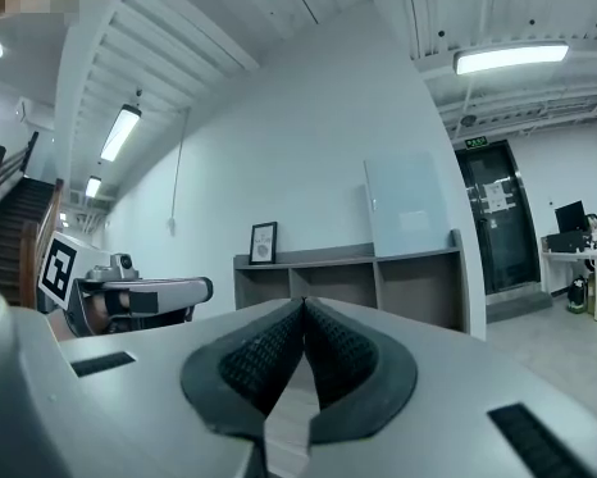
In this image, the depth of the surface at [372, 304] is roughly 70.0 cm.
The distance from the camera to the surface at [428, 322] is 59.0 cm.
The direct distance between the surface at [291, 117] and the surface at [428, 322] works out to 115.0 cm.
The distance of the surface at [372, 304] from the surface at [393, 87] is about 94.4 cm.
